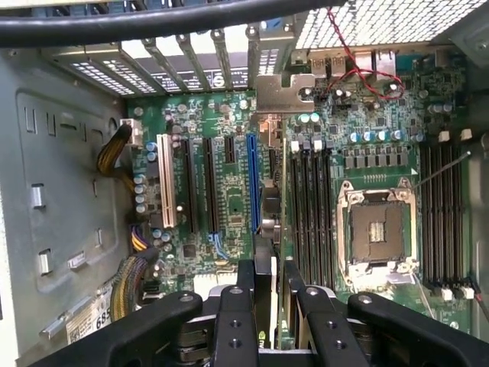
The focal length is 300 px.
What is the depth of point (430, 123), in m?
0.282
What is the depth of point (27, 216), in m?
0.160
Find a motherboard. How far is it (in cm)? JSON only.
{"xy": [369, 225], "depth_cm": 28.8}
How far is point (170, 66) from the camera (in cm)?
21.1
